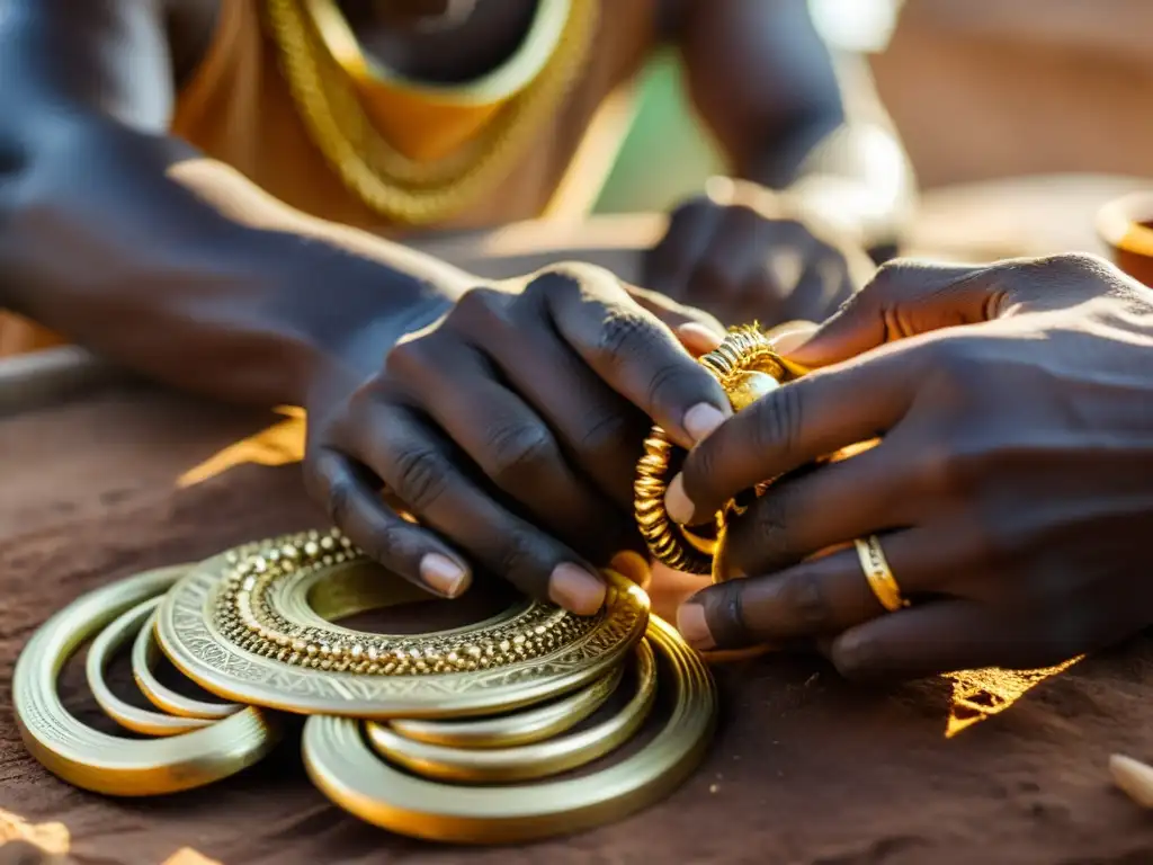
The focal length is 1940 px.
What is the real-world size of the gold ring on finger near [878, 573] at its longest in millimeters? About 21 mm
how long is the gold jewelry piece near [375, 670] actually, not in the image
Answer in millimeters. About 128 mm
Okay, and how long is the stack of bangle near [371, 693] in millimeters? About 186 mm
